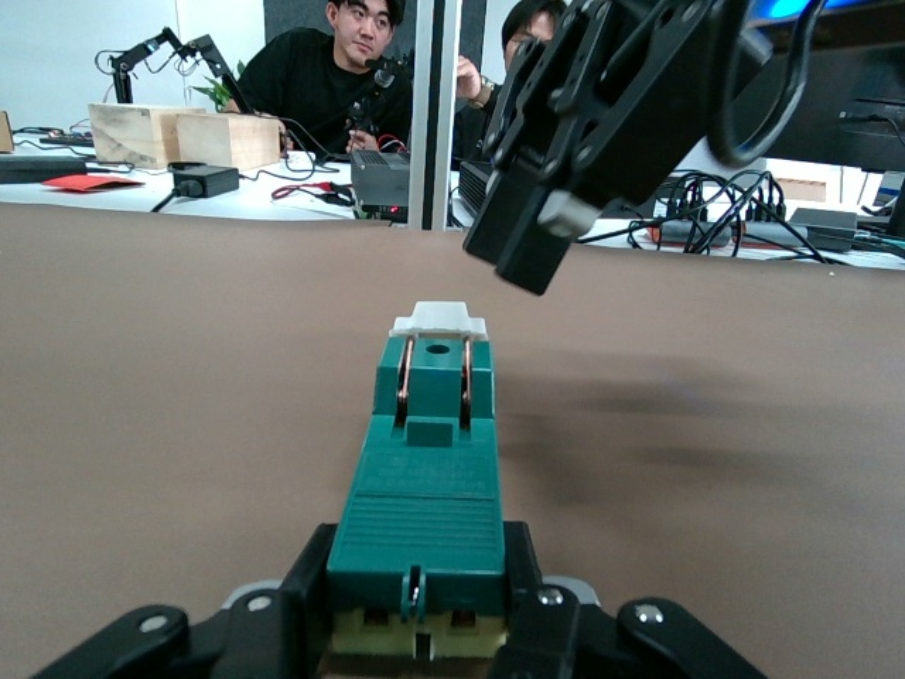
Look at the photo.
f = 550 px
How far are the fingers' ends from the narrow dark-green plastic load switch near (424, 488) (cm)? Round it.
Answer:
3 centimetres
